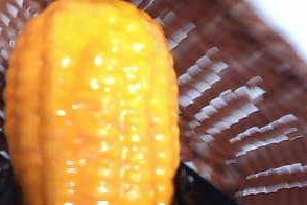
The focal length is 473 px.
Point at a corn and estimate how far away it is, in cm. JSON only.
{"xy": [94, 146], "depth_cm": 11.2}
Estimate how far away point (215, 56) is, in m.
0.205
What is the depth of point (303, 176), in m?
0.207
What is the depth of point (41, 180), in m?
0.115
